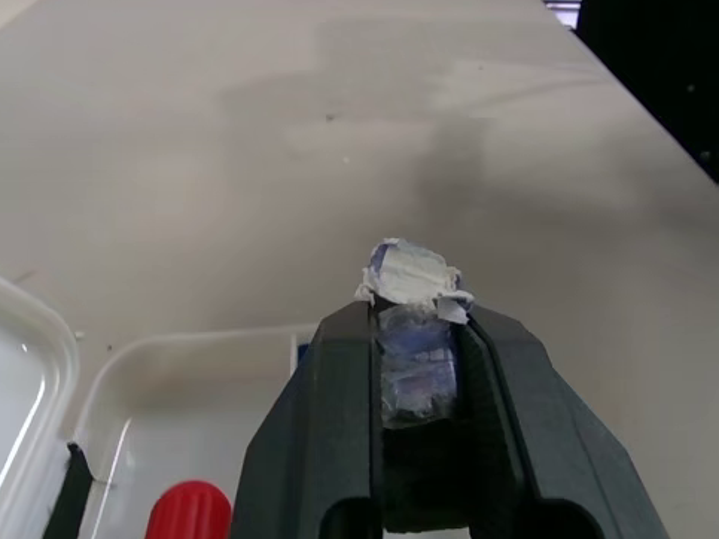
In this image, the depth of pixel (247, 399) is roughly 5.8 in.
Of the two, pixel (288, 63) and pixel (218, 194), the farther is pixel (288, 63).
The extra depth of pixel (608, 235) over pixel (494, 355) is 5.0 in.
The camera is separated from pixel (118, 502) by 5.0 in.
